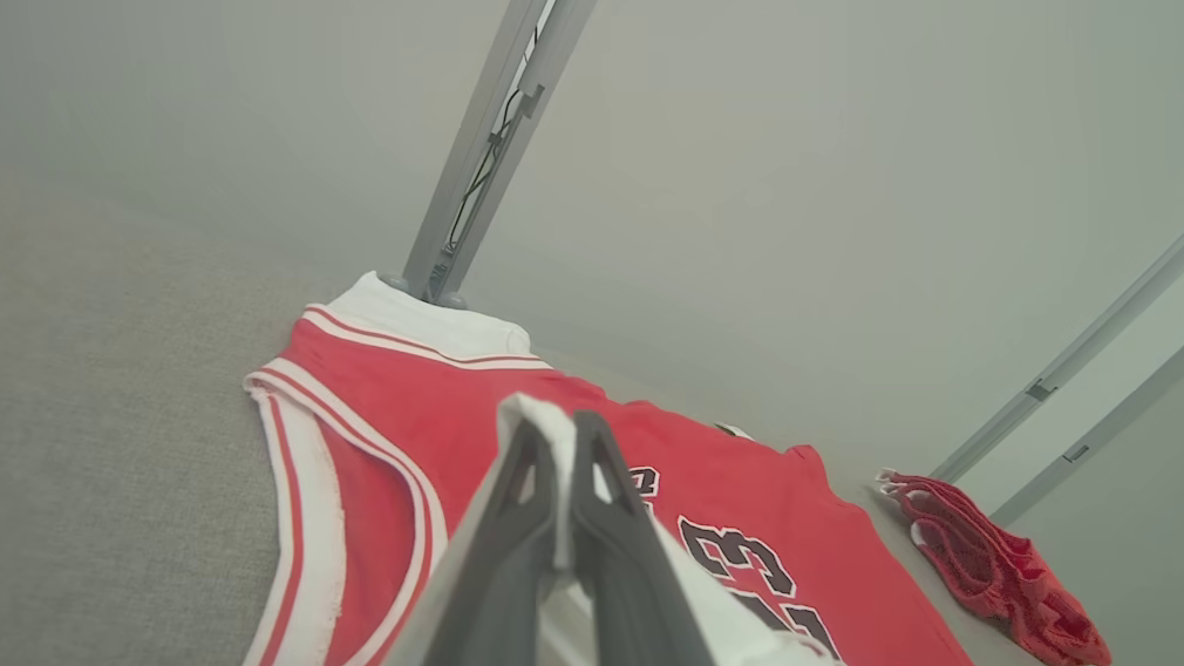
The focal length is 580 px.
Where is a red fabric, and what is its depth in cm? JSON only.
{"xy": [1002, 583], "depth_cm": 40.5}
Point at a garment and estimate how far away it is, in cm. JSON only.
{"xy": [393, 375], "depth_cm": 29.6}
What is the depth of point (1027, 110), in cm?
70.2
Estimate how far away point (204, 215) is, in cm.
60.7
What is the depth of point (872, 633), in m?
0.32
